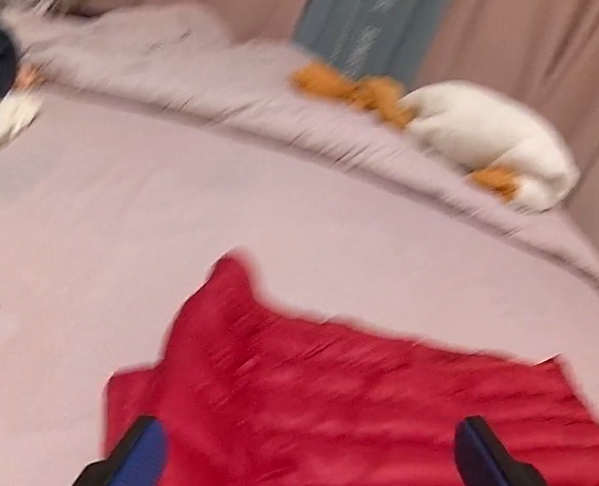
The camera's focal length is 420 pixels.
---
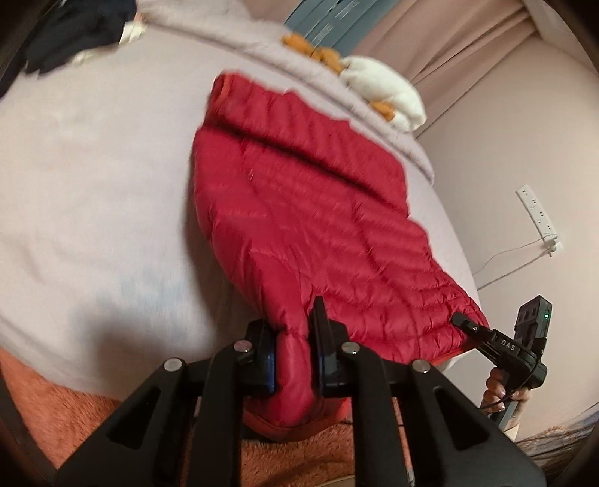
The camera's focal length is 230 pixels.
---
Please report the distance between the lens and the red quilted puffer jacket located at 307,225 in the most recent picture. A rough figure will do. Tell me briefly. Depth: 24 centimeters.
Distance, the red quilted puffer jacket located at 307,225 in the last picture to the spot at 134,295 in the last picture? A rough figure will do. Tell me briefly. About 18 centimeters, straight-line.
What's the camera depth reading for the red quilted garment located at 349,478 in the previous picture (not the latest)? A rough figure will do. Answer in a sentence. It's about 18 centimeters away.
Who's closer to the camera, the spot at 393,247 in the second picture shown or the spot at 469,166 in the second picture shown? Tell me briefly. The spot at 393,247 in the second picture shown.
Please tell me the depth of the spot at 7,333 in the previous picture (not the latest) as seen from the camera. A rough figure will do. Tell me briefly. 26 centimeters or so.
